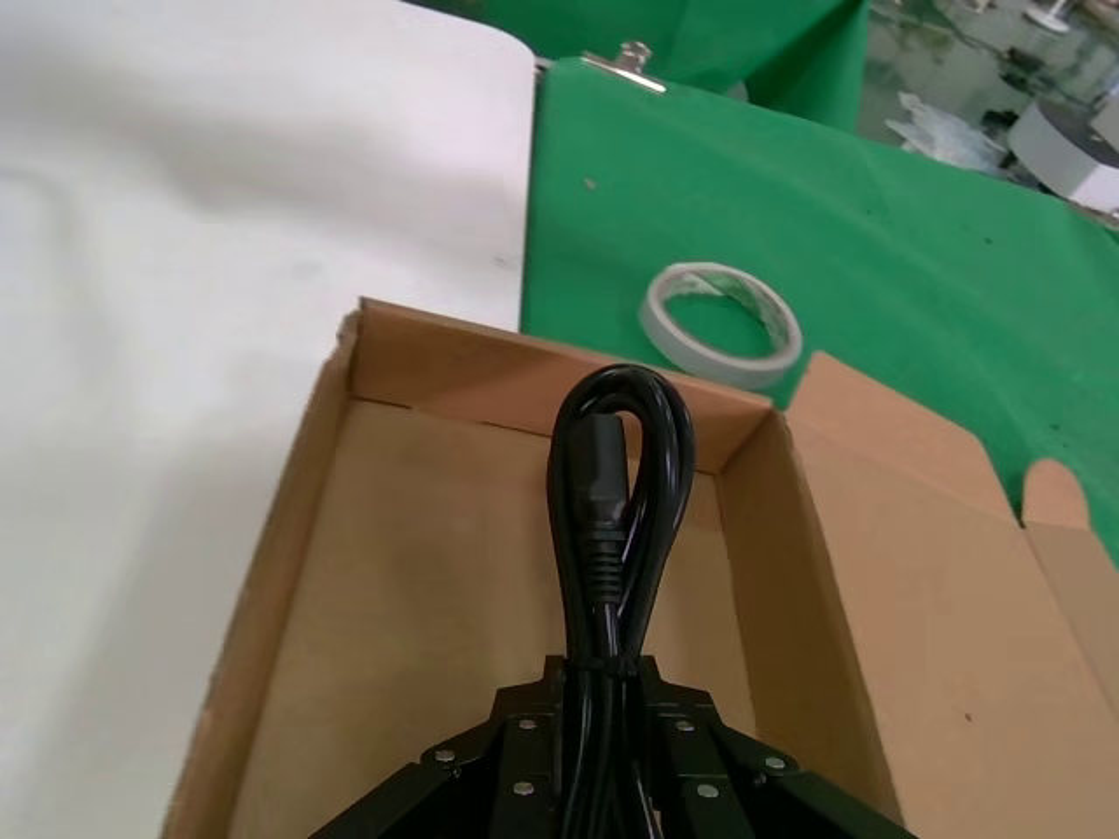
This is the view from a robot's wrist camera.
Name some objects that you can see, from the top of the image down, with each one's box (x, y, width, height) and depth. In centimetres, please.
- metal binder clip: [582, 42, 84, 51]; 60.6 cm
- white tape roll: [640, 262, 163, 128]; 41.0 cm
- open cardboard box: [166, 302, 953, 537]; 24.6 cm

